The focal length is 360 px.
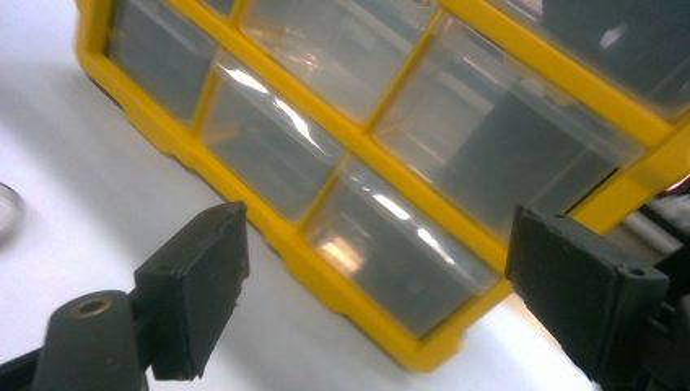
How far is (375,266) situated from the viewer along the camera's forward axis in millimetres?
250

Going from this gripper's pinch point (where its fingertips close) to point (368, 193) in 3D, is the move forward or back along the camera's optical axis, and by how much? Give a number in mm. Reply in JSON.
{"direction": "forward", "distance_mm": 114}

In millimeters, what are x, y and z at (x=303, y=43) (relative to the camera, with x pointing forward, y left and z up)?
(233, 27, 100)

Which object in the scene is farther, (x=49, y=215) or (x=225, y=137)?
(x=225, y=137)

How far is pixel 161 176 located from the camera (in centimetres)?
27.6

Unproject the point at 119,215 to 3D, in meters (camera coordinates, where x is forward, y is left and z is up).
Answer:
(0.231, 0.148, -0.013)

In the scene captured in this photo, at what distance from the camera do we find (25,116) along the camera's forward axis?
0.249 m

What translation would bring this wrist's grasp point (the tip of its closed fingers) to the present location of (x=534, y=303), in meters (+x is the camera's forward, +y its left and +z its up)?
(-0.025, -0.039, -0.020)

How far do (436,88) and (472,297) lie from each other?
5.11 inches

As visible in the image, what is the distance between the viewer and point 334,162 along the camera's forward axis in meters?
0.232

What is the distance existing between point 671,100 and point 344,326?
0.227m

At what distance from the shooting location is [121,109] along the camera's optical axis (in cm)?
30.7

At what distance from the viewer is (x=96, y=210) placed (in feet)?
0.736

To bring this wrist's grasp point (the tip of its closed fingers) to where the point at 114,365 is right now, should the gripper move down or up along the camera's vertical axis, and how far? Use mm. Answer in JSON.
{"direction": "down", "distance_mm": 17}

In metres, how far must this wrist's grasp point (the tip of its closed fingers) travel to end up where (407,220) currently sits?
0.113

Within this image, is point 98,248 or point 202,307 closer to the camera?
point 202,307

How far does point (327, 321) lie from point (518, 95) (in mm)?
191

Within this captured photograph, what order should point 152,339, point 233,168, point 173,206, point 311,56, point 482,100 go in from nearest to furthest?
point 152,339
point 482,100
point 311,56
point 173,206
point 233,168

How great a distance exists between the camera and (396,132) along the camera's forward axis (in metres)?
0.220

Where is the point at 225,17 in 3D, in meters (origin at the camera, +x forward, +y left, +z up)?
(0.247, 0.084, 0.125)

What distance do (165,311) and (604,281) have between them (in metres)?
0.083

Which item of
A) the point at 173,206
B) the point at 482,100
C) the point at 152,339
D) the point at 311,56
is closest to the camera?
the point at 152,339

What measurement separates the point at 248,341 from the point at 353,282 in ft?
0.274

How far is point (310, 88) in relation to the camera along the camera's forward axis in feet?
0.774

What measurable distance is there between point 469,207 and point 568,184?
0.052m

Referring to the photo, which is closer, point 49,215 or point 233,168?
point 49,215

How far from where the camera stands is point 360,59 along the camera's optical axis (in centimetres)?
21.9
